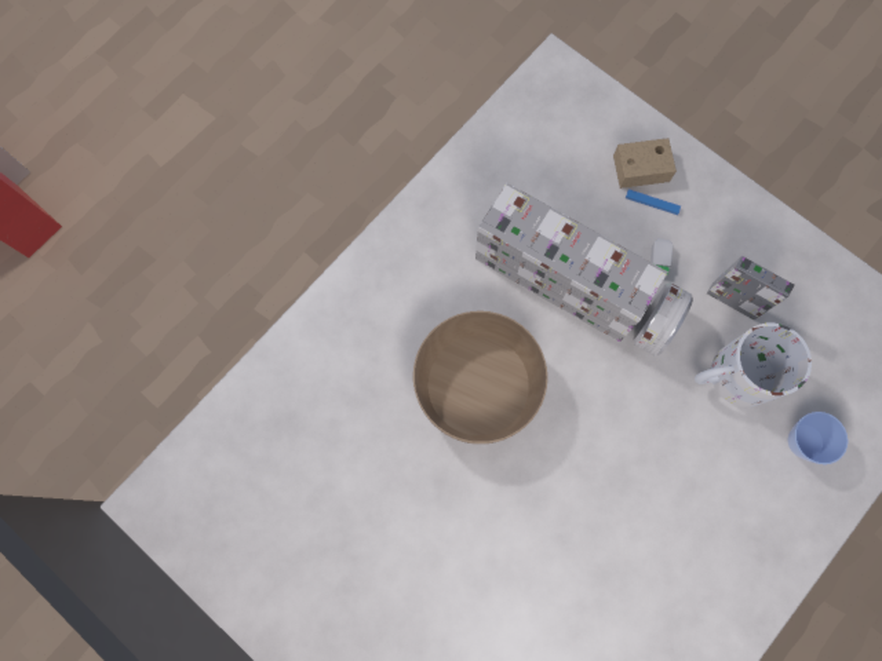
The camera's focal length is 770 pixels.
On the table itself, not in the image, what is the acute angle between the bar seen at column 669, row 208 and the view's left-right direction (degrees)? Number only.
20
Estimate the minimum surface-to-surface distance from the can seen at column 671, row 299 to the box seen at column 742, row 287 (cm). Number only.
3.9
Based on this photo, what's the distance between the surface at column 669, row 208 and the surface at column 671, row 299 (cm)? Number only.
16.6
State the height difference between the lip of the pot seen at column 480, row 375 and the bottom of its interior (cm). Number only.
6.1
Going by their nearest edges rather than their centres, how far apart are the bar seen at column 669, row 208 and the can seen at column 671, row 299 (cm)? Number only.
11.6
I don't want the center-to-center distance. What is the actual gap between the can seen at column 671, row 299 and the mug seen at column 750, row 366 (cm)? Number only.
4.6
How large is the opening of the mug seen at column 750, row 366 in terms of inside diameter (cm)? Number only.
7.5
